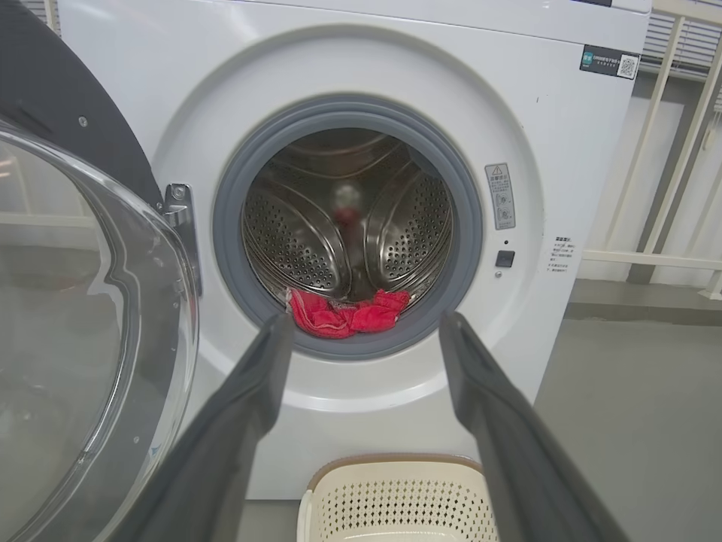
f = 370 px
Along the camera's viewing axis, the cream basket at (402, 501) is 573 millimetres out.
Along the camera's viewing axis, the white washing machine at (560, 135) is 404 millimetres out.
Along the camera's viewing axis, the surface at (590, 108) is 396 millimetres out.
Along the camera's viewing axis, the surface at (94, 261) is 294 millimetres out.
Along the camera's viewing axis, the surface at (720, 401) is 951 millimetres out.
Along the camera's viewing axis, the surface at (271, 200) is 795 millimetres out.
